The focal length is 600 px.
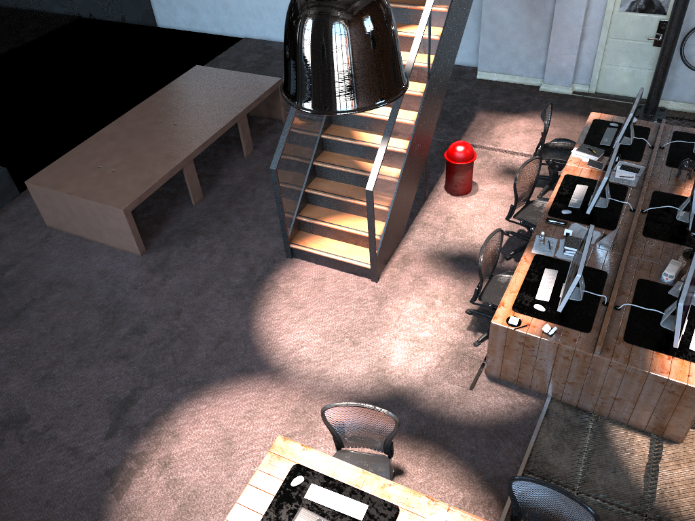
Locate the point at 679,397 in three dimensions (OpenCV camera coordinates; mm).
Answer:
(2654, 1095, 4818)

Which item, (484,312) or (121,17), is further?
(121,17)

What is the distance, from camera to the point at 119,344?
6424 mm

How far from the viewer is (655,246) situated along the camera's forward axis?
5.90 m

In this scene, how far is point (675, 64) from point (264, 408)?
777cm

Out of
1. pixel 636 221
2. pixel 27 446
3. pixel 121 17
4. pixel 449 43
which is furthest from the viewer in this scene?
pixel 121 17

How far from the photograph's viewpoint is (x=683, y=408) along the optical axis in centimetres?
486

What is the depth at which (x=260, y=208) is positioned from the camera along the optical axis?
8097 millimetres

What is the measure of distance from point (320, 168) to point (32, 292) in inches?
146

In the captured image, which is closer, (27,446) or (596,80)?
(27,446)

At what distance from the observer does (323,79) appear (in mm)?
1889

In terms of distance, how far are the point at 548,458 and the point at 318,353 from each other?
236 cm

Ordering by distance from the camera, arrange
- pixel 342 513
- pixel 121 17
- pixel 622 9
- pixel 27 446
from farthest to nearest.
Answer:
pixel 121 17, pixel 622 9, pixel 27 446, pixel 342 513

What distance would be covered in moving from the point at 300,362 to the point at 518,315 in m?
2.19

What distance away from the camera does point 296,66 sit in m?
1.92

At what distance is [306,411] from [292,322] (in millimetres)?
1150

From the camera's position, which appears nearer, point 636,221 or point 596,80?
point 636,221

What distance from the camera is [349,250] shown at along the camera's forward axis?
6.99 meters

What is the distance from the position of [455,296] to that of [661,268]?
6.65 ft

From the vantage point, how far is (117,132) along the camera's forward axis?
8.43 meters

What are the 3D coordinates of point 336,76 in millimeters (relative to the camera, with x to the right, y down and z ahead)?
(-33, -573, 1879)

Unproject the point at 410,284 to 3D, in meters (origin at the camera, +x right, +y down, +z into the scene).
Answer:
(0.72, 0.27, 6.80)

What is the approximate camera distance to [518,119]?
9369 mm
